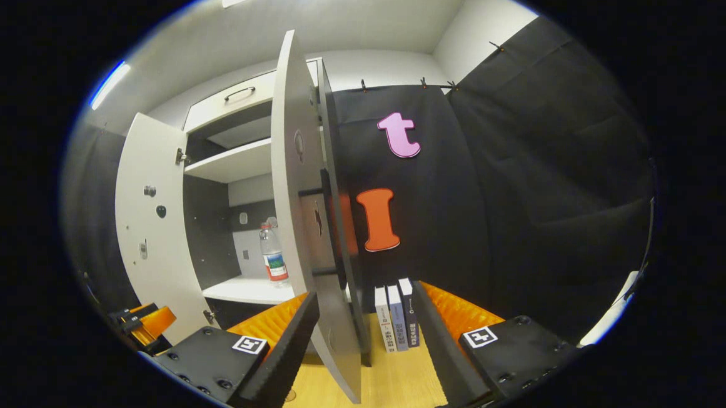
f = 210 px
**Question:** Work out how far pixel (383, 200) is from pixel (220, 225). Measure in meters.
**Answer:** 0.729 meters

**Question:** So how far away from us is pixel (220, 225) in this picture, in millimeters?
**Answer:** 663 millimeters

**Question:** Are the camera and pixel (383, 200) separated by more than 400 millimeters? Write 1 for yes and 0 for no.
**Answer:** 1

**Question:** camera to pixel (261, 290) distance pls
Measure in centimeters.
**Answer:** 52.5 centimeters

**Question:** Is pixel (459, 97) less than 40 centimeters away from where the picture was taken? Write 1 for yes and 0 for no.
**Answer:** 0

